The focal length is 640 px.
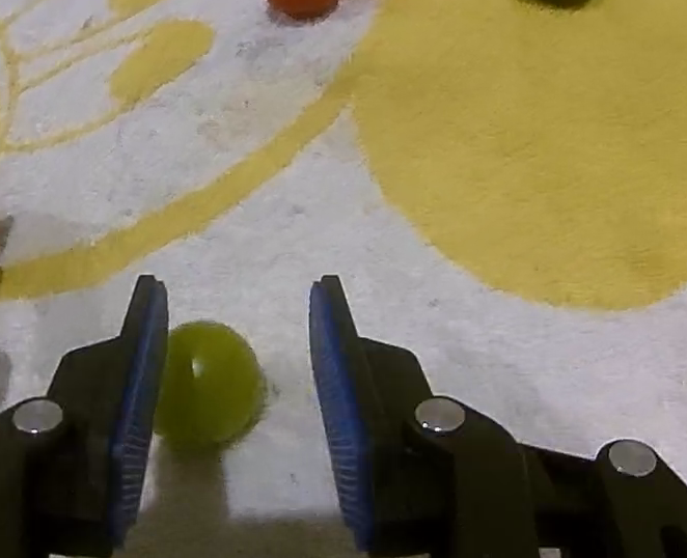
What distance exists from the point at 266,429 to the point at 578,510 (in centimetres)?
9.1

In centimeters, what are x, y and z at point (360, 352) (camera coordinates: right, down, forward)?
(0.3, 1.2, 10.0)

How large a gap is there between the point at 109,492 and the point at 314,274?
0.105 metres

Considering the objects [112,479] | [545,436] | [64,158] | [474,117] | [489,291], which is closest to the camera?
[112,479]

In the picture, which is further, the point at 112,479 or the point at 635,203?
the point at 635,203

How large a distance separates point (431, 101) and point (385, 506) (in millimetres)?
145

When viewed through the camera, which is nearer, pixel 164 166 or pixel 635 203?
pixel 635 203

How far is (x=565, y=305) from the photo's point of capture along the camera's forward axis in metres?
0.152

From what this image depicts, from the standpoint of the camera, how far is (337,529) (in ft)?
0.450

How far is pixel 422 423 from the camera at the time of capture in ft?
0.274

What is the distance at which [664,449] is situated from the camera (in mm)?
129

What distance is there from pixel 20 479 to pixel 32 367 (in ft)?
0.382

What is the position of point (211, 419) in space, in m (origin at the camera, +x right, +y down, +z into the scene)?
(-0.028, 0.032, 0.140)

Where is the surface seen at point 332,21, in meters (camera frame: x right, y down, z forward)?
(-0.002, -0.094, 0.221)

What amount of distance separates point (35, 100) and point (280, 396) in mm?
165

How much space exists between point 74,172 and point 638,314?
183 millimetres

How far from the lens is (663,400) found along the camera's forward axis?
13.4 cm

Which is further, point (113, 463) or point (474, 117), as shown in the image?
point (474, 117)

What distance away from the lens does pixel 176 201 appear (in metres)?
0.192

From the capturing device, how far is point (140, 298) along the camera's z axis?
0.367ft

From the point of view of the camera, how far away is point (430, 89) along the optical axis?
0.638 feet

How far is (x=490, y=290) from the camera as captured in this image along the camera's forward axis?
0.159 metres

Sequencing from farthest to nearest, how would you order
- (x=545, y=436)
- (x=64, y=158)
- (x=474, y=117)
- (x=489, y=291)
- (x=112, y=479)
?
(x=64, y=158), (x=474, y=117), (x=489, y=291), (x=545, y=436), (x=112, y=479)
